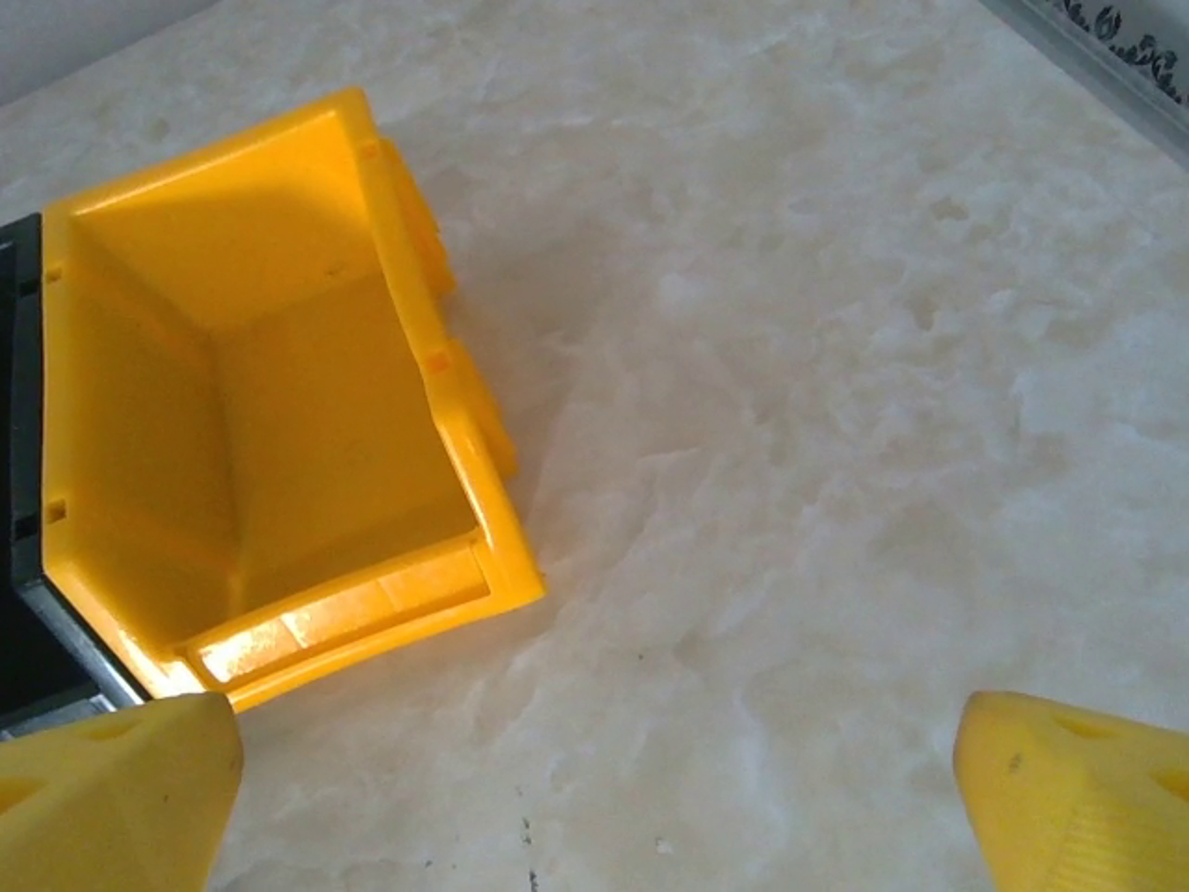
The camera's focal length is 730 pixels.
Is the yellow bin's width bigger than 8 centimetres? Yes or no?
yes
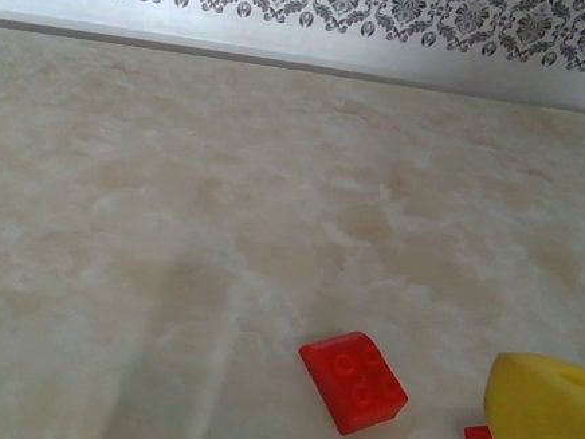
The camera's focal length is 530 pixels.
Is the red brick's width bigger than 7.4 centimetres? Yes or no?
no
